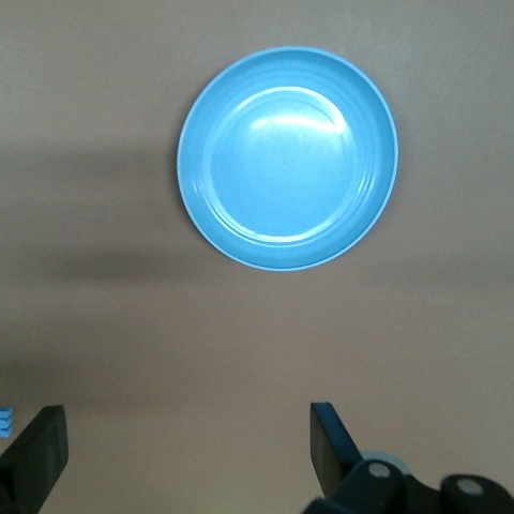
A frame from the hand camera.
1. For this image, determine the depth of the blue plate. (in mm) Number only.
387
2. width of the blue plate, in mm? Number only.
196
